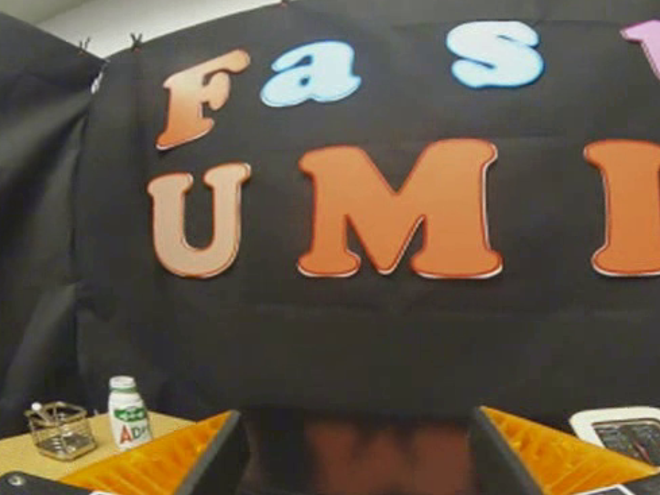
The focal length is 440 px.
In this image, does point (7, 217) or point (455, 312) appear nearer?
point (455, 312)

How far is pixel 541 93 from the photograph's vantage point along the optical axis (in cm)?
77.6

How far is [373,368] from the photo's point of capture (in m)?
0.860

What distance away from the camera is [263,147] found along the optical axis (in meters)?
1.007

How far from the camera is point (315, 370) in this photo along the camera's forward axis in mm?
910

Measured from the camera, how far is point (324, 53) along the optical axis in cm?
97.4

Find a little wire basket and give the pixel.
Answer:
[61,428]

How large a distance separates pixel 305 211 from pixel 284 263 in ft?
0.457

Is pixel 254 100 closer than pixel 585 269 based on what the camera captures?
No

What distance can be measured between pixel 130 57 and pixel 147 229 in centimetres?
72.1

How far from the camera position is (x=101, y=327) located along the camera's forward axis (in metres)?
1.204

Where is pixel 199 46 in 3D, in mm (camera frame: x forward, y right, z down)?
(1141, -393, -680)

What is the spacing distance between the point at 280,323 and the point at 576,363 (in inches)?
24.57

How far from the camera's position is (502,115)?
2.639 ft

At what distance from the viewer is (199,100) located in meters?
1.105

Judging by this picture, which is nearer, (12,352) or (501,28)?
(501,28)

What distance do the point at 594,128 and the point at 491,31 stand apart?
13.37 inches

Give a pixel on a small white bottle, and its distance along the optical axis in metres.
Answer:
(128, 413), 0.653 metres

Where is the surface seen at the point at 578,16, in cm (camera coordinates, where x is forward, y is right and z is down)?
(75.2, 54.7, -61.2)
